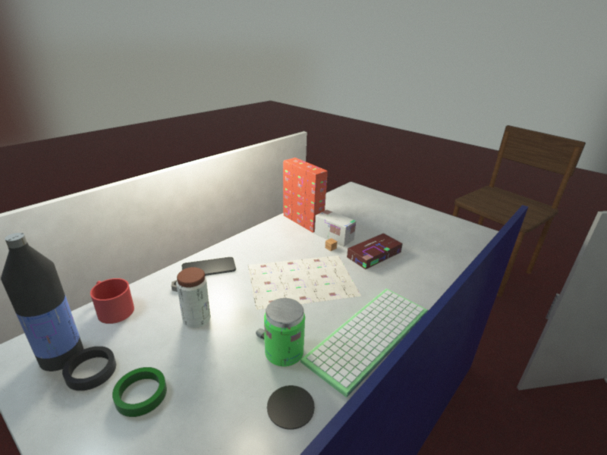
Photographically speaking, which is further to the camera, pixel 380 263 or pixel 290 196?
pixel 290 196

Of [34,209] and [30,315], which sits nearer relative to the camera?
[30,315]

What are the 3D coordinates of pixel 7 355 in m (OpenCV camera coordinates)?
(-0.662, 0.286, 0.847)

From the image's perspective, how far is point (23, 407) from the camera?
2.420ft

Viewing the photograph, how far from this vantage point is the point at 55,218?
3.762 feet

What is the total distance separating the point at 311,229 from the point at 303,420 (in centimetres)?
73.6

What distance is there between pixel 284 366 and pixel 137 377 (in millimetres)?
311

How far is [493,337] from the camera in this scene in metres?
1.906

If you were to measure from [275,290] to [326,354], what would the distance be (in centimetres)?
28.0

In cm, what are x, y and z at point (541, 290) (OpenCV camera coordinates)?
(141.6, 37.7, 225.0)

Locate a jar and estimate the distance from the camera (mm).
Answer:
[193, 297], 885 mm

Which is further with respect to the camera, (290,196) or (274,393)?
(290,196)

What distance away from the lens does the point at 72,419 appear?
71.9cm

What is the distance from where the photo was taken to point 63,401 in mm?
752

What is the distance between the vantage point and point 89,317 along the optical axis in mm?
959

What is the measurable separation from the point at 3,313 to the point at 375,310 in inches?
43.11

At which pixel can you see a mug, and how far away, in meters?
(114,305), 0.922 meters

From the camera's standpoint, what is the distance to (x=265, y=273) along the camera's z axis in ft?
3.757

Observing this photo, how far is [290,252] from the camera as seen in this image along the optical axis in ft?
4.110
